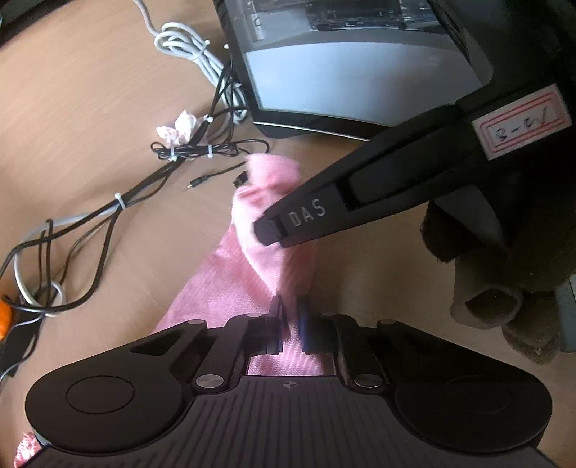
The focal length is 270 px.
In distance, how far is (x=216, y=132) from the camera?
0.332 metres

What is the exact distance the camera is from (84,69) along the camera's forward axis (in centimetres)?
19.7

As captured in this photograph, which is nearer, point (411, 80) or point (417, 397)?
point (417, 397)

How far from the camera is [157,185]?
306mm

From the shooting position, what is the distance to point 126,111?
264 millimetres

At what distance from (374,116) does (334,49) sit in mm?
74

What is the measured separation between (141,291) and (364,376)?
211 mm

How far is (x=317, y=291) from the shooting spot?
0.179 metres

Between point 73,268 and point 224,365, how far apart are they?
0.301 m

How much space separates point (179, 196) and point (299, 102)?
0.171m

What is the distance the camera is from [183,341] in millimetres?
78

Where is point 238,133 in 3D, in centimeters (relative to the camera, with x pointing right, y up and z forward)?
(-6.4, 14.1, 34.5)

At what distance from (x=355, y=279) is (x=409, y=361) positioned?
115 mm

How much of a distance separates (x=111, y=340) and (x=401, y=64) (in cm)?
33.6

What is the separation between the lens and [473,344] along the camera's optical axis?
0.125 m

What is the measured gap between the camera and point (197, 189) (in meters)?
0.292

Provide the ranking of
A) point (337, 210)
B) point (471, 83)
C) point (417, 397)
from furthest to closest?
point (471, 83) → point (337, 210) → point (417, 397)

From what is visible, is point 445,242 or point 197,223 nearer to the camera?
point 445,242

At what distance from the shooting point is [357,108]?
234 mm

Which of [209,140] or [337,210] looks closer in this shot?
[337,210]

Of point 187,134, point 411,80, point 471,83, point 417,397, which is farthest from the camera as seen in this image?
point 187,134

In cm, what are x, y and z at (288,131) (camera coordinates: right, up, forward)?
(0.4, 12.8, 31.0)

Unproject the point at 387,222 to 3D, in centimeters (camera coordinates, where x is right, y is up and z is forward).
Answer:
(8.1, 1.2, 20.4)
